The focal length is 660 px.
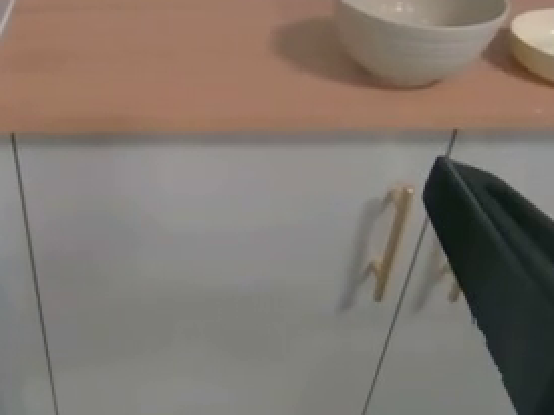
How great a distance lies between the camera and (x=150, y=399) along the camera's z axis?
82.0 centimetres

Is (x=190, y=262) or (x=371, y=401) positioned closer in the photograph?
(x=190, y=262)

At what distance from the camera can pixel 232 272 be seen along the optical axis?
25.70 inches

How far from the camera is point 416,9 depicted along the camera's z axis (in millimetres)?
693

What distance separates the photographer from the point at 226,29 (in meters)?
0.693

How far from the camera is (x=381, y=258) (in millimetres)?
663

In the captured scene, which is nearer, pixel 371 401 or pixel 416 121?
pixel 416 121

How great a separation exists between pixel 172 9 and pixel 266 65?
164 mm

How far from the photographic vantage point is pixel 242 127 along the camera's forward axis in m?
0.534

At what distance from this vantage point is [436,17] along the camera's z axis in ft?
2.261

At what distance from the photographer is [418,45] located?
57.9 cm

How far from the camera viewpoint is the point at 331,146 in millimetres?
559

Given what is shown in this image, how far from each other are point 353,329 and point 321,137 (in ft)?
0.888

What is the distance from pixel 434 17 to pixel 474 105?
0.461 feet

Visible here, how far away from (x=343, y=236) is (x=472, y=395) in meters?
0.387

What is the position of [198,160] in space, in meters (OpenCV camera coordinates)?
(-0.067, -0.040, 0.547)

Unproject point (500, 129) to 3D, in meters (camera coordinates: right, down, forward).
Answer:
(0.177, -0.064, 0.582)

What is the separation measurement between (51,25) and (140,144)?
21.9 cm

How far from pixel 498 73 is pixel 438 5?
0.299ft

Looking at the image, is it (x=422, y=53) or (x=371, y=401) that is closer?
(x=422, y=53)

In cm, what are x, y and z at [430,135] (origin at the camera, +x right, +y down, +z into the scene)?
(12.0, -5.8, 56.8)
